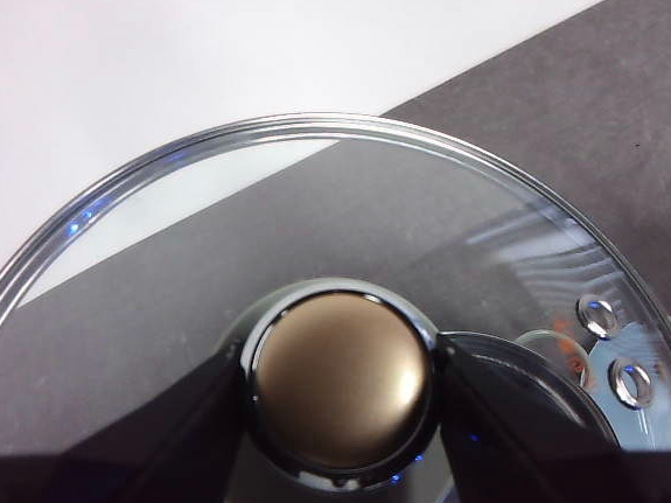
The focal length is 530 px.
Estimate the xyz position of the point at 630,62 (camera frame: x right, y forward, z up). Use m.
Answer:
(0.468, 0.837, 0.300)

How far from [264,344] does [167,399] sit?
2.3 centimetres

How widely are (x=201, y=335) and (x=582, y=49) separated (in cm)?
75.5

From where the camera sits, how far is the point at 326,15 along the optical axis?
718mm

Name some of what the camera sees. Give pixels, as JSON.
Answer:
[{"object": "glass lid", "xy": [169, 246]}]

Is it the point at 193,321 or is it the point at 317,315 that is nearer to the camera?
the point at 317,315

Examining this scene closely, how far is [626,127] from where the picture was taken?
2.504 ft

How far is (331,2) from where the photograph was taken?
71.5 centimetres

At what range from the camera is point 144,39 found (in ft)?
2.11

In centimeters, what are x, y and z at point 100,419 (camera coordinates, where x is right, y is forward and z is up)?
(-25.3, 58.0, -18.2)

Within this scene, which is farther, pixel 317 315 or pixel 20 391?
pixel 20 391

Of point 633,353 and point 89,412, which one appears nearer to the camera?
point 633,353

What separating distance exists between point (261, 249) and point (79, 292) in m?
0.25

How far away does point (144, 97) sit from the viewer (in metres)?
0.67

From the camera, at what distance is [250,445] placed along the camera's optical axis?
0.12 metres

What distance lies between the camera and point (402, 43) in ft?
2.61

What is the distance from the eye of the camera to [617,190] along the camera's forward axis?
27.72 inches

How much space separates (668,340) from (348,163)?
543 mm
